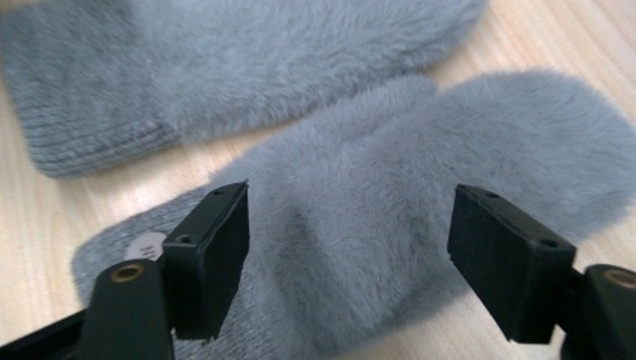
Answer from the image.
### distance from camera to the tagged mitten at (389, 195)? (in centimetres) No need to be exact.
It's 12cm away.

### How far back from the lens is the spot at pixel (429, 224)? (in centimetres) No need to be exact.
11cm from the camera.

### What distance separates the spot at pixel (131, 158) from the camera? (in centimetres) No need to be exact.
About 15cm from the camera.

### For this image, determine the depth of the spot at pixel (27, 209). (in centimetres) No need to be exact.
About 16cm from the camera.

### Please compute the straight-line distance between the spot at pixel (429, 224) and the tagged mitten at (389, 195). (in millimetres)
I get 19mm.

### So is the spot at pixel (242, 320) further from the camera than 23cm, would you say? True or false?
False

